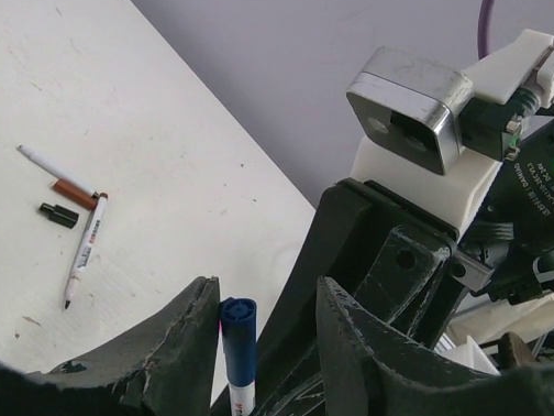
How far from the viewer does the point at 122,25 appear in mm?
647

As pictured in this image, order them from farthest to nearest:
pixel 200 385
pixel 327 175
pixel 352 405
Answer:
pixel 327 175 > pixel 200 385 > pixel 352 405

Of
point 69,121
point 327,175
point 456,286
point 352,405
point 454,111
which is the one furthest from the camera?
point 327,175

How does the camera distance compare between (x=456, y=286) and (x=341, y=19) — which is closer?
(x=456, y=286)

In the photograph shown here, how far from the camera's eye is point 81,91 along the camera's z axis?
1.685 feet

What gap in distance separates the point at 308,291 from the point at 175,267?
0.31 meters

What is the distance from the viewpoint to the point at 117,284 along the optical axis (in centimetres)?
41.0

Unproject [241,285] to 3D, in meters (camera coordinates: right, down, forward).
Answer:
(-0.045, 0.097, 0.535)

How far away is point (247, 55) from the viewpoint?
731 mm

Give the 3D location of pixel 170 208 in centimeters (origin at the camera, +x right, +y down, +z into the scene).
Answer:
(-12.8, 0.1, 51.8)

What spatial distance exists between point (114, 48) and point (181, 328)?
0.60m

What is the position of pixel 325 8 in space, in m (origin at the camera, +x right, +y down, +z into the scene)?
(0.074, -0.301, 0.669)

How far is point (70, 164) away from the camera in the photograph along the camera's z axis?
447mm

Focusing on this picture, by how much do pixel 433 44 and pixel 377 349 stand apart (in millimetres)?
660

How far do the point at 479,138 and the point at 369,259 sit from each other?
0.07 meters

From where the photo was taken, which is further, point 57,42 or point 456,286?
point 57,42

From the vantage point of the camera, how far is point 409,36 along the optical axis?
653 millimetres

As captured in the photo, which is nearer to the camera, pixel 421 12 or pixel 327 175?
pixel 421 12

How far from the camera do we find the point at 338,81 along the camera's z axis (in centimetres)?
71.3

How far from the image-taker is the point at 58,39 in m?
0.53

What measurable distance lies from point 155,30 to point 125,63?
0.14 metres

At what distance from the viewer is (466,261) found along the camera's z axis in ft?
0.56

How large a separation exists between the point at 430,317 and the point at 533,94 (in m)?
0.10
